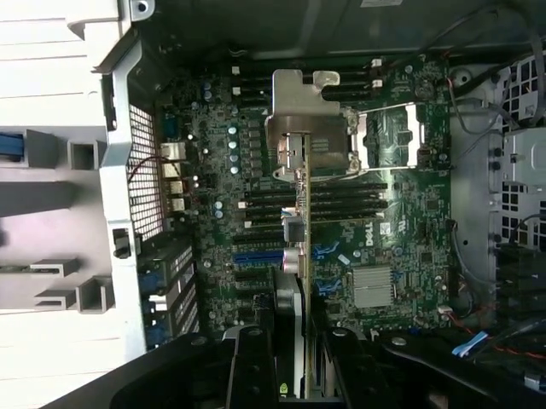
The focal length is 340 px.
Query: How far off is the point at [387, 249] from whoever took this picture?
A: 37.1 cm
B: 68.6 cm
Result: A
Query: What's the depth to the point at [92, 181]?
A: 37.1 cm
B: 25.0 cm
C: 16.8 cm
Result: A
Query: does the point at [148, 302] sit further than 10 cm away from the lens
A: Yes
B: No
Result: A
